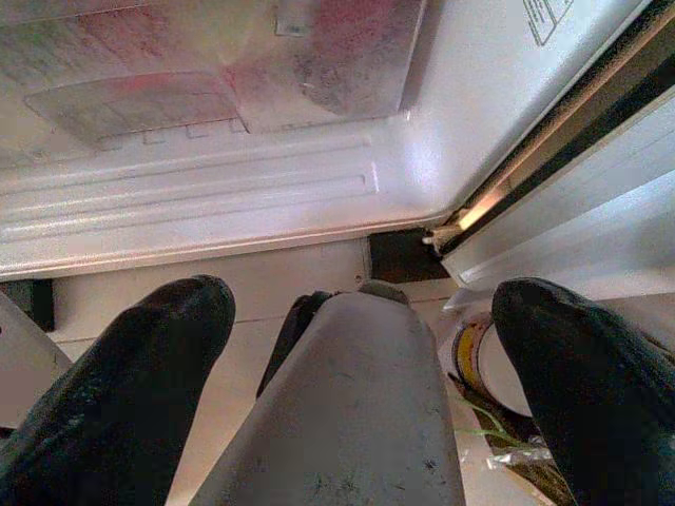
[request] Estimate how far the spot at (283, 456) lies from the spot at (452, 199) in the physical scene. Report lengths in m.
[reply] ~0.354 m
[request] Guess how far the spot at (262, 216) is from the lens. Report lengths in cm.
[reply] Approximately 46.6 cm.
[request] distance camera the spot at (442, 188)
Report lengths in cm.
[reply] Close to 42.6 cm.
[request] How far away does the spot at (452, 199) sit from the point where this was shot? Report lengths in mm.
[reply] Around 413 mm.
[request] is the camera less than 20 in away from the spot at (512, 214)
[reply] Yep.
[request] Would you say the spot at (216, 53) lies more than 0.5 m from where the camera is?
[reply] Nope.
